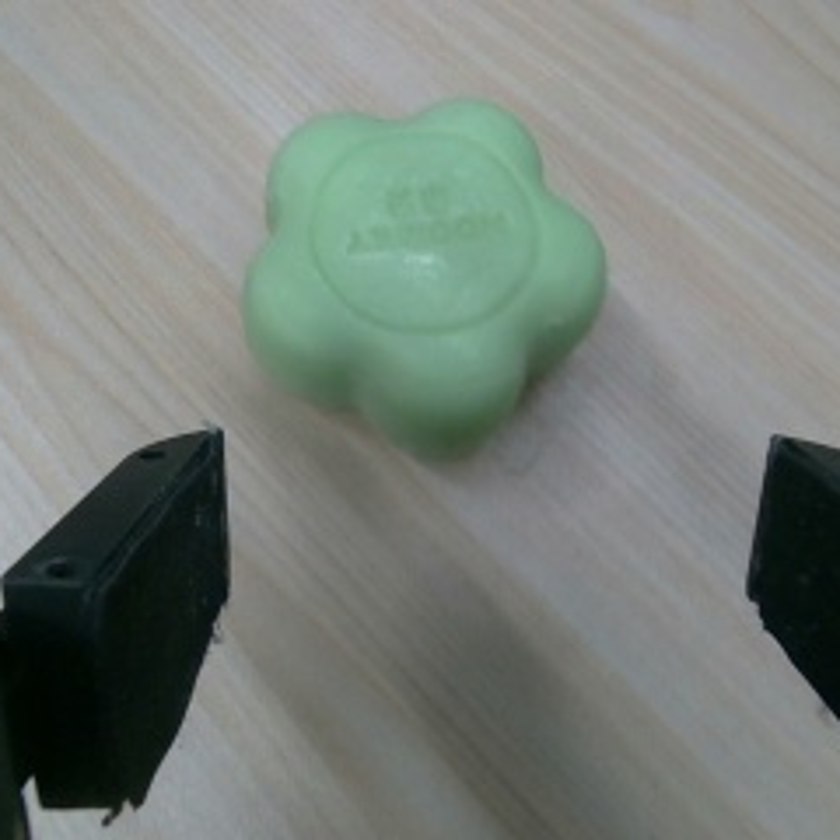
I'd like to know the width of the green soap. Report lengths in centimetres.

Around 6.2 centimetres

